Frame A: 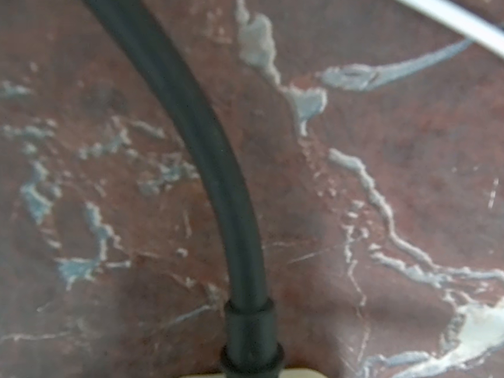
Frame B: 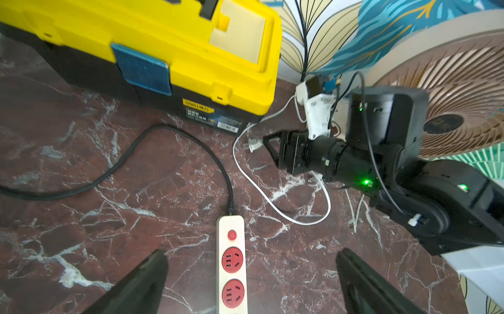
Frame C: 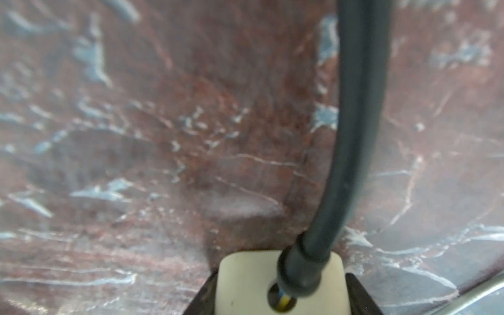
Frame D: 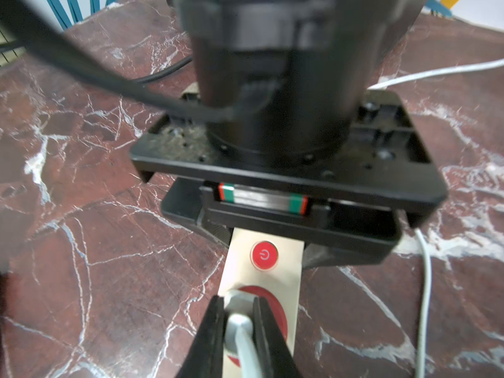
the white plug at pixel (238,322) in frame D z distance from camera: 8 centimetres
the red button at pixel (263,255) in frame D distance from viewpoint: 13 centimetres
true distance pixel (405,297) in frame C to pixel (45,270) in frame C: 16 centimetres
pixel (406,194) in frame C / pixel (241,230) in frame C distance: 5 centimetres
